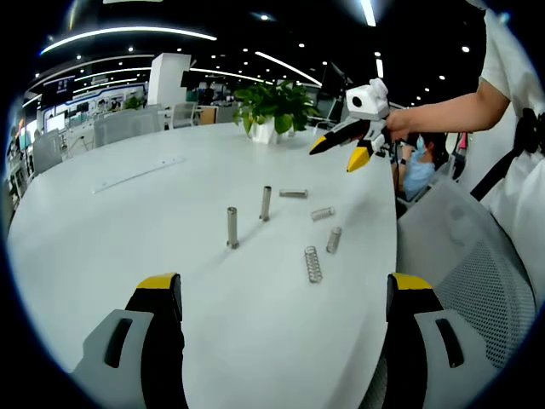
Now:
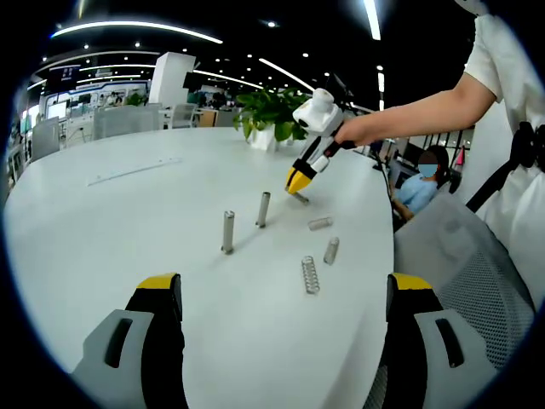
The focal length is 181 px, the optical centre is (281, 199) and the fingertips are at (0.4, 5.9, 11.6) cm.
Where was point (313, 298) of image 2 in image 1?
[316, 287]
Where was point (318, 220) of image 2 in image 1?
[320, 210]
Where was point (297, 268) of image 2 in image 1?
[300, 259]
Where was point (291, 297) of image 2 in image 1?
[294, 288]
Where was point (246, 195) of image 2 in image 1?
[248, 189]
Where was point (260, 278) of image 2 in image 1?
[264, 270]
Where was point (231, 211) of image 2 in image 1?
[233, 207]
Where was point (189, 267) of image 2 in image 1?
[192, 265]
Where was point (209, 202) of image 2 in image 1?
[213, 199]
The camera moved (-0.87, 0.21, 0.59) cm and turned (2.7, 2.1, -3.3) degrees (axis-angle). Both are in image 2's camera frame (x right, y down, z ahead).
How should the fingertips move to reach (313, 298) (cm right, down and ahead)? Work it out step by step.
Same point in image 1: (316, 287)
Lens distortion: too large to triangulate
Depth by eye ≈ 18.0 cm
Right of the camera ≈ 3.7 cm
Down from the camera ≈ 11.1 cm
Offset = (right, down, depth) − fingertips = (3.7, 11.1, 18.0) − (0.4, 5.9, 11.6) = (3.3, 5.2, 6.4) cm
Would the fingertips close on that exact spot? no
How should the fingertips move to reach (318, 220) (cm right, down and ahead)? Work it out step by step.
Same point in image 1: (320, 210)
Lens distortion: small
Without the rotation = (320, 210) rotated by (-2.7, -2.1, 3.3) degrees = (312, 221)
Shift in x = 312 − 318 = -6 px, too small to triangulate
Depth by eye ≈ 31.7 cm
Right of the camera = (x − centre x) × depth / focal length = (318 − 281) × 31.7 / 181 = 6.5 cm
Down from the camera = (y − centre y) × depth / focal length = (220 − 199) × 31.7 / 181 = 3.7 cm
Offset = (right, down, depth) − fingertips = (6.5, 3.7, 31.7) − (0.4, 5.9, 11.6) = (6.1, -2.2, 20.1) cm
Would the fingertips close on that exact spot? no
